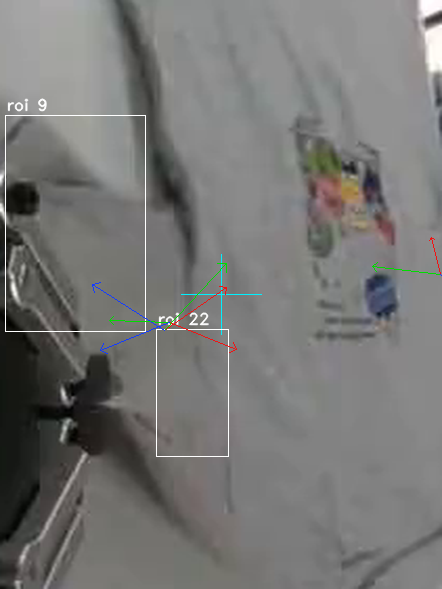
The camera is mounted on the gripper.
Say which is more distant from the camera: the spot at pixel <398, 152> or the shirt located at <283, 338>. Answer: Comparing the shirt located at <283, 338> and the spot at pixel <398, 152>, the more distant object is the spot at pixel <398, 152>.
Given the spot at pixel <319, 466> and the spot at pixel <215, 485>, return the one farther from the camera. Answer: Comparing how far the spot at pixel <319, 466> and the spot at pixel <215, 485> are from the camera, the farther is the spot at pixel <319, 466>.
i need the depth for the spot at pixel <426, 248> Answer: The spot at pixel <426, 248> is at a depth of 622 millimetres.
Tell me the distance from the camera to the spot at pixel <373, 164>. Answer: From where the picture was taken, the spot at pixel <373, 164> is about 561 millimetres away.
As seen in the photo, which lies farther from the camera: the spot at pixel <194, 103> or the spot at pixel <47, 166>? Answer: Looking at the spot at pixel <194, 103> and the spot at pixel <47, 166>, the one further back is the spot at pixel <194, 103>.
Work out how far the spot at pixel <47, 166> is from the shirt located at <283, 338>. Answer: The real-world distance between the spot at pixel <47, 166> and the shirt located at <283, 338> is approximately 168 millimetres.
